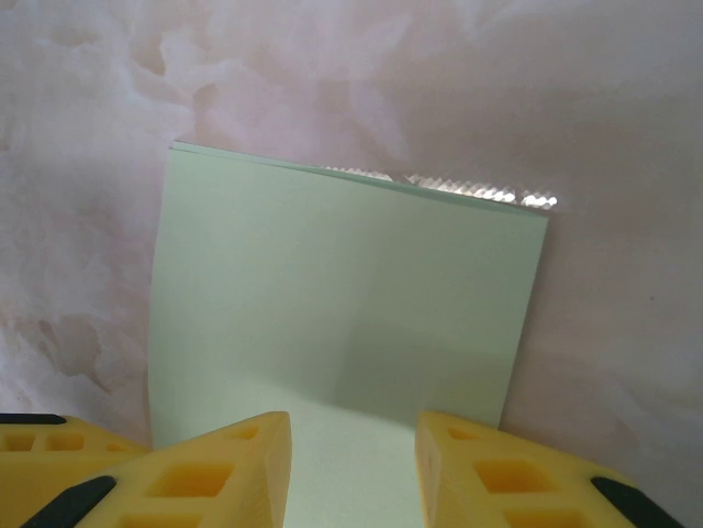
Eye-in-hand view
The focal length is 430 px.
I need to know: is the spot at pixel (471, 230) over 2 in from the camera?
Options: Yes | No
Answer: Yes
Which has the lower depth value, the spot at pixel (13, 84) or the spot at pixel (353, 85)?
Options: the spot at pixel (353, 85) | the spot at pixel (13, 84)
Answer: the spot at pixel (353, 85)
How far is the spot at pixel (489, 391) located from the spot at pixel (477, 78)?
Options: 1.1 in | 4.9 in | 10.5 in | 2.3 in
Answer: 2.3 in
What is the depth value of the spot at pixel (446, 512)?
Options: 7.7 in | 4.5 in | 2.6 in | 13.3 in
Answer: 2.6 in
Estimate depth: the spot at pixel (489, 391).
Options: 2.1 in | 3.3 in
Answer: 3.3 in
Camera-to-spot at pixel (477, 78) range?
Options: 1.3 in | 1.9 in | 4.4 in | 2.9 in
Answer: 2.9 in
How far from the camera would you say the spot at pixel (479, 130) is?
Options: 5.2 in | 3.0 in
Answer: 3.0 in
